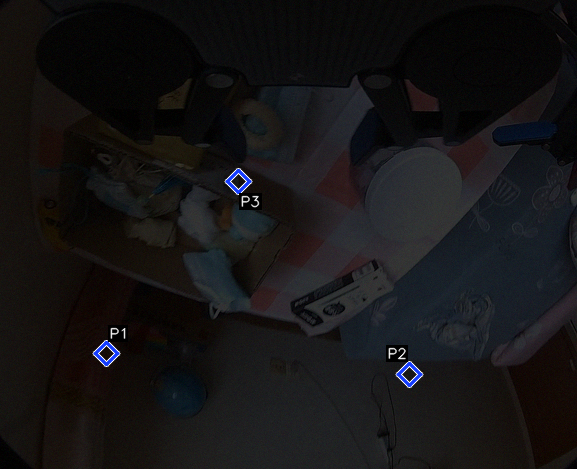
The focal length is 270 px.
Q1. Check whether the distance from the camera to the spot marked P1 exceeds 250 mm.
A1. Yes.

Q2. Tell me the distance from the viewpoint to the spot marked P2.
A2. About 1542 mm.

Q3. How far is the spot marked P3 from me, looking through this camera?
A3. About 230 mm.

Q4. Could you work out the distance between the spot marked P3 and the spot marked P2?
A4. About 1909 mm.

